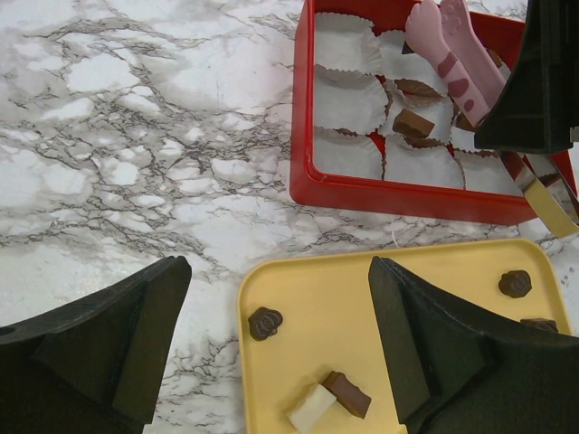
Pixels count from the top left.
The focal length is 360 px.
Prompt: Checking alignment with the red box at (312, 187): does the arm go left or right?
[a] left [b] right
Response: [b] right

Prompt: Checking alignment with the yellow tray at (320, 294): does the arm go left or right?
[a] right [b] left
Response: [a] right

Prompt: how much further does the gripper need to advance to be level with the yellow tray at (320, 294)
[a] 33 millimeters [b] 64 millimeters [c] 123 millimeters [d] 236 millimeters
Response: [b] 64 millimeters

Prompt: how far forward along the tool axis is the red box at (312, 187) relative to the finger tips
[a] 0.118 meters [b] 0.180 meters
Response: [a] 0.118 meters

